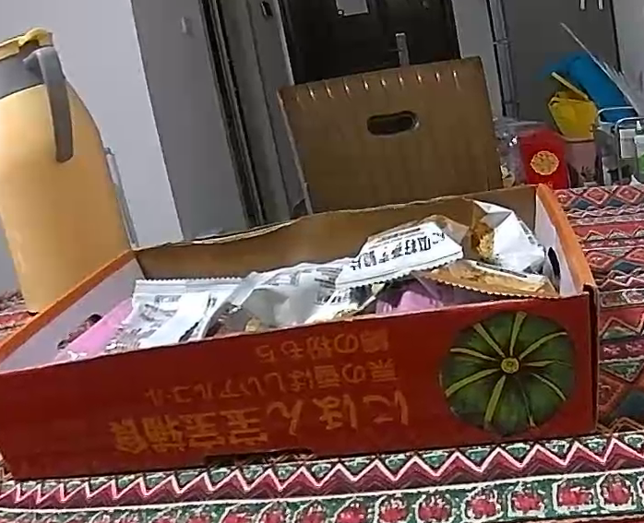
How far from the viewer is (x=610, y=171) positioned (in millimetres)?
2033

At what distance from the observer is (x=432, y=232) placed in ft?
1.10

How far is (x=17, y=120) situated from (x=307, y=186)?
670mm

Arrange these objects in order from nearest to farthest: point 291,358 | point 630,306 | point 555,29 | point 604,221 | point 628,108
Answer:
1. point 291,358
2. point 630,306
3. point 604,221
4. point 628,108
5. point 555,29

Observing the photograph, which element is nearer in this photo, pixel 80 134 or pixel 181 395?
pixel 181 395

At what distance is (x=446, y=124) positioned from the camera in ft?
4.21

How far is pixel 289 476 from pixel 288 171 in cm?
444.9

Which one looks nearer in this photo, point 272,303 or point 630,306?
point 272,303

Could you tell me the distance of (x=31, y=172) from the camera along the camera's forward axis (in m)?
0.69

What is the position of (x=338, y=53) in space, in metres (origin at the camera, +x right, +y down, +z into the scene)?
(0.086, -1.519, 4.824)

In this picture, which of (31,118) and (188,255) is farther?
(31,118)

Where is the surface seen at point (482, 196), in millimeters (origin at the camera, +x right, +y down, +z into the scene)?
(112, -48, 482)

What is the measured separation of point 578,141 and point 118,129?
190.2 centimetres

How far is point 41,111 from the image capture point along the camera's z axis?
68.2 cm

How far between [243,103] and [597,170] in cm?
244.8

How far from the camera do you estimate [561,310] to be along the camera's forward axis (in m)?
0.27

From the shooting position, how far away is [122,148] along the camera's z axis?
2941 mm

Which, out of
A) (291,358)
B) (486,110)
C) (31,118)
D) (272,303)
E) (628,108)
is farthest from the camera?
(628,108)

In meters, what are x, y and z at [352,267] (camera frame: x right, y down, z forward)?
(0.015, 0.003, 0.344)

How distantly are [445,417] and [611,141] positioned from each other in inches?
76.74

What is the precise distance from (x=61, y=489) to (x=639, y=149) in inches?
75.16

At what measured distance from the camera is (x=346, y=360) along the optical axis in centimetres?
29.1

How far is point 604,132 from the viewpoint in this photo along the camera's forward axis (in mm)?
2071
